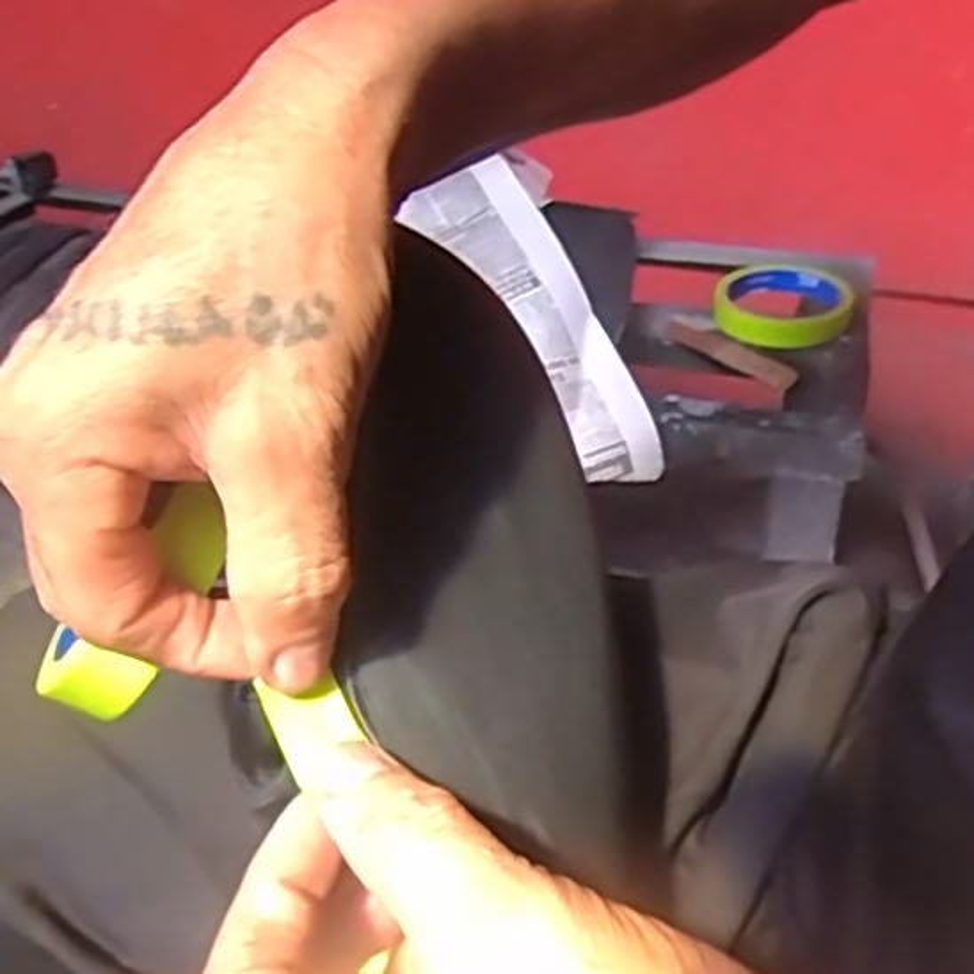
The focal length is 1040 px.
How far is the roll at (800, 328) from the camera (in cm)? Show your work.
Opposite edges: (712, 306), (854, 306)
Physical size ~ 10.0 cm
Size in pixels = 854 - 712 = 142 px
Depth = focal length * physical size / size in pixels = 1040 * 10.0 / 142 = 73.2 cm
